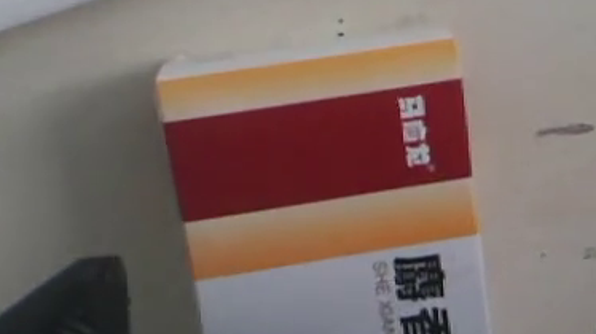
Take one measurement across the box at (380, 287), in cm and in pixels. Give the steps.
True size ≈ 5.6 cm
Opposite edges: (201, 309), (483, 276)
Size in the image = √((483 - 201)² + (309 - 276)²) = 284 px
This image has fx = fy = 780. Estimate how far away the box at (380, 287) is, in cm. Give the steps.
Depth = focal length × true size / size in the image = 780 × 5.6 / 284 = 15.4 cm
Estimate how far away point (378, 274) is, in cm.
15.5
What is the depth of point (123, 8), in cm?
17.3
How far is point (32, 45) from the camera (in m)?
0.17
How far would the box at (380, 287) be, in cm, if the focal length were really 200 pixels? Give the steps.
Depth = focal length × true size / size in the image = 200 × 5.6 / 284 = 3.9 cm
